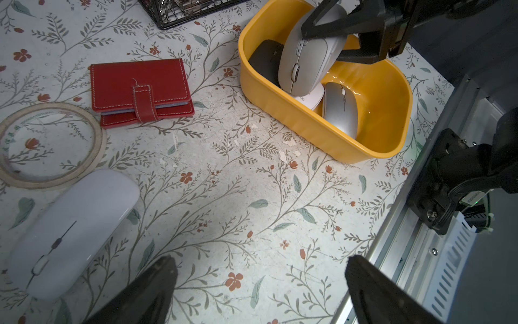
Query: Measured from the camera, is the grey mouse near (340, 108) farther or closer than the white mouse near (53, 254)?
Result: farther
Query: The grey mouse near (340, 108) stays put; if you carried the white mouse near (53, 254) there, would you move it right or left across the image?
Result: right
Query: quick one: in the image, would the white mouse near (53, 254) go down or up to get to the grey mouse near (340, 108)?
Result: up
